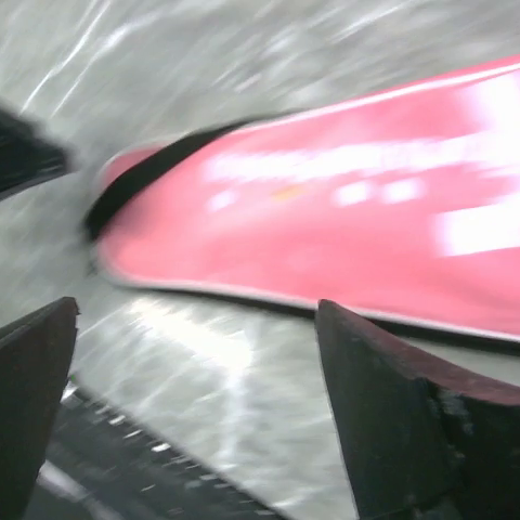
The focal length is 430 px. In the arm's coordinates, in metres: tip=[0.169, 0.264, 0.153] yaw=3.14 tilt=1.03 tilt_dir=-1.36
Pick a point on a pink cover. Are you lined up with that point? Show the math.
Pink cover: pixel (394, 205)
Spot straight below the gripper: (274, 309)
Gap right in the image ≈ 0.074 m
Gap up in the image ≈ 0.058 m
Image right, in the arm's axes = (cos(yaw), sin(yaw)) = (cos(3.14), sin(3.14)) = (-1.000, 0.002)
Image up, in the arm's axes = (-sin(yaw), cos(yaw)) = (-0.002, -1.000)
Move = gap right * image right + gap up * image up = 0.074 * (-1.000, 0.002) + 0.058 * (-0.002, -1.000) = (-0.074, -0.058) m
Goal = tip + move = (0.169, 0.264) + (-0.074, -0.058) = (0.095, 0.206) m
Distance to move = sqrt((-0.074)^2 + (-0.058)^2) = 0.094 m
Lined up (within 0.02 m)? 0.094 >= 0.02, so no
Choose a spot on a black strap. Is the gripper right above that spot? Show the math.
Black strap: pixel (154, 167)
Spot straight below the gripper: (274, 309)
Gap right in the image ≈ -0.071 m
Gap up in the image ≈ 0.093 m
Image right, in the arm's axes = (cos(yaw), sin(yaw)) = (cos(3.14), sin(3.14)) = (-1.000, 0.002)
Image up, in the arm's axes = (-sin(yaw), cos(yaw)) = (-0.002, -1.000)
Move = gap right * image right + gap up * image up = -0.071 * (-1.000, 0.002) + 0.093 * (-0.002, -1.000) = (0.071, -0.093) m
Goal = tip + move = (0.169, 0.264) + (0.071, -0.093) = (0.240, 0.171) m
Distance to move = sqrt(0.071^2 + (-0.093)^2) = 0.117 m
Lined up (within 0.02 m)? 0.117 >= 0.02, so no
